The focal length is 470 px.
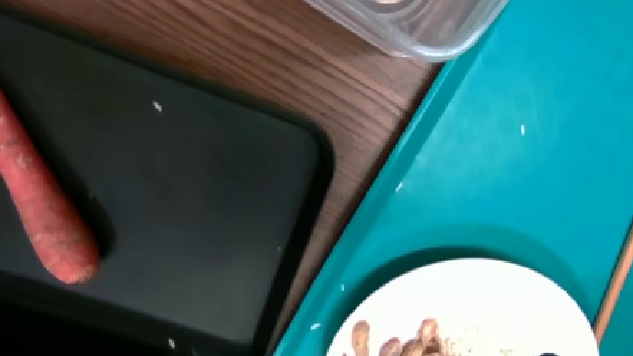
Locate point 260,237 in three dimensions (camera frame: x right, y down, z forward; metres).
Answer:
(-0.034, 0.038, 0.296)

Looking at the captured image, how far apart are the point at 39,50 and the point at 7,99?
0.111ft

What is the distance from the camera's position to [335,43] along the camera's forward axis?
27.8 cm

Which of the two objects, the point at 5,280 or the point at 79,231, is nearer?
the point at 79,231

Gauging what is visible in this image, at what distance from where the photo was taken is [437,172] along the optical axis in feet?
0.93

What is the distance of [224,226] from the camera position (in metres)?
0.29

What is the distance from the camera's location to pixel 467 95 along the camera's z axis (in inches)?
10.85

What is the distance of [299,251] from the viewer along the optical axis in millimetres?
293

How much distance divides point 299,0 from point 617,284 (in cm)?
27.3

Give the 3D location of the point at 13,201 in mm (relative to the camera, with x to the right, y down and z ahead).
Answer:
(-179, 15, 297)

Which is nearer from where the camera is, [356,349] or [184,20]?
[184,20]

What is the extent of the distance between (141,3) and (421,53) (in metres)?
0.18

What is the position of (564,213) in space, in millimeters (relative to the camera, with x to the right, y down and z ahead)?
(160, 22, 284)

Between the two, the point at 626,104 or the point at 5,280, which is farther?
the point at 5,280

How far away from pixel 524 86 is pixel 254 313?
0.726 ft

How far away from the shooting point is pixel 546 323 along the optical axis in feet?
0.94

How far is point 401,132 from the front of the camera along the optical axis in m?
0.28

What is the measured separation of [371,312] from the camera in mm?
296

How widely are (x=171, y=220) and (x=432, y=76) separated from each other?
7.14 inches

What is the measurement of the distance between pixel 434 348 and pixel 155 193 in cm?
20.1

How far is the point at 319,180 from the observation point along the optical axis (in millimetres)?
287
